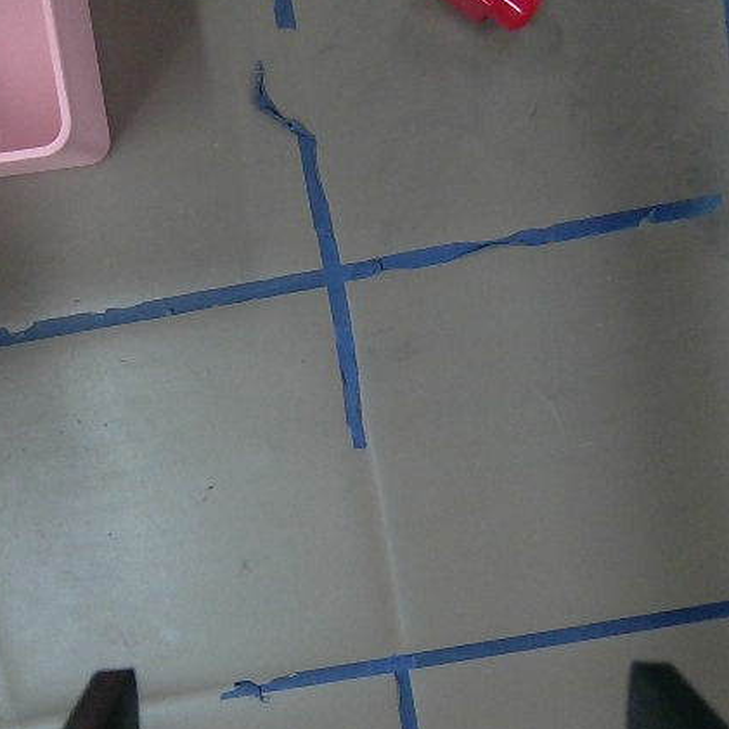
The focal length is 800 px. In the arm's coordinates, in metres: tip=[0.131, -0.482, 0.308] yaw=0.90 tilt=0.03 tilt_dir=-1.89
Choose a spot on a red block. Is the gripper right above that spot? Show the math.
Red block: pixel (509, 2)
Spot straight below the gripper: (354, 437)
Gap right in the picture ≈ 0.083 m
Gap up in the picture ≈ 0.229 m
Picture right, in the arm's axes = (cos(yaw), sin(yaw)) = (cos(0.90), sin(0.90)) = (0.622, 0.783)
Picture up, in the arm's axes = (-sin(yaw), cos(yaw)) = (-0.783, 0.622)
Move = gap right × picture right + gap up × picture up = 0.083 × (0.622, 0.783) + 0.229 × (-0.783, 0.622) = (-0.128, 0.207) m
Goal = tip + move = (0.131, -0.482) + (-0.128, 0.207) = (0.003, -0.275) m
Distance to move = √((-0.128)² + 0.207²) = 0.243 m
Lined up (within 0.02 m)? 0.243 ≥ 0.02, so no
